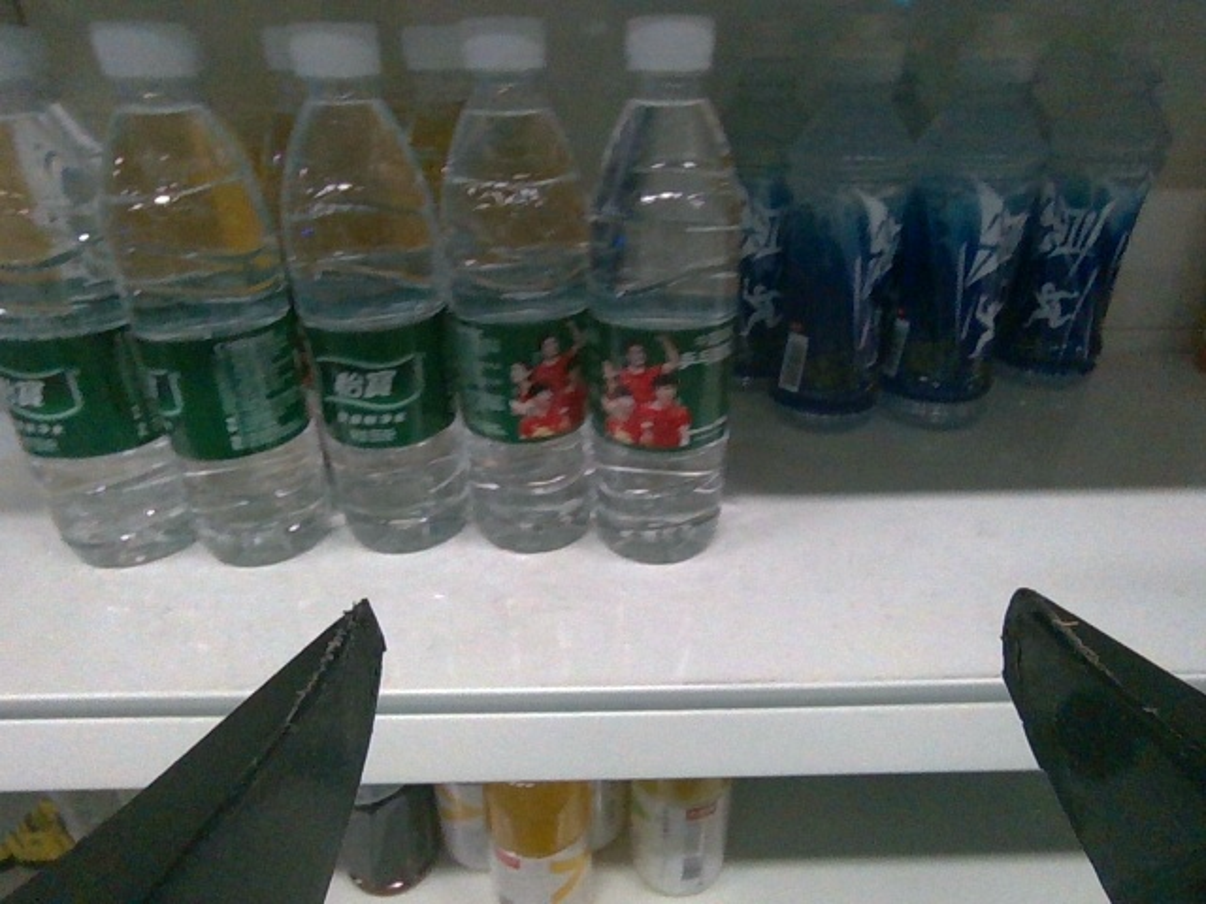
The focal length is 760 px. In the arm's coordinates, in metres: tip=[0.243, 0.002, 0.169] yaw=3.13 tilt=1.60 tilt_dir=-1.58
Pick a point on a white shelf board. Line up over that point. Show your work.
White shelf board: pixel (754, 620)
Spot straight below the gripper: below the image
Error right in the image ≈ 0.048 m
Error up in the image ≈ 0.175 m
Image right, in the arm's axes = (cos(yaw), sin(yaw)) = (cos(3.13), sin(3.13)) = (-1.000, 0.012)
Image up, in the arm's axes = (-sin(yaw), cos(yaw)) = (-0.012, -1.000)
Move = error right · image right + error up · image up = 0.048 · (-1.000, 0.012) + 0.175 · (-0.012, -1.000) = (-0.050, -0.174) m
New position = tip + move = (0.243, 0.002) + (-0.050, -0.174) = (0.193, -0.172) m
Distance to move = √((-0.050)² + (-0.174)²) = 0.181 m
Lined up before moving (within 0.02 m)? 0.181 ≥ 0.02, so no
